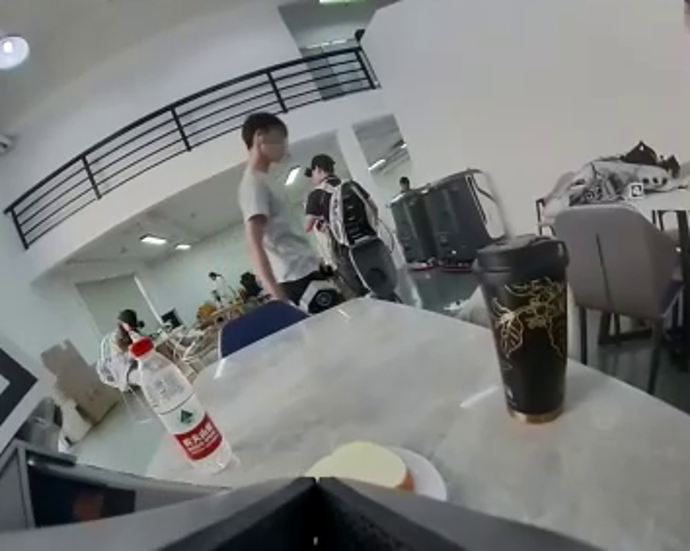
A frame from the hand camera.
Q1. Nearer to camera: point (x=320, y=409), or point (x=115, y=236)?
A1. Going with point (x=320, y=409).

Q2. What's the range from the camera to point (x=117, y=176) (m)?
A2. Around 3.30 metres.

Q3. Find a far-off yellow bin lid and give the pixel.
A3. No far-off yellow bin lid in view, so I can't say.

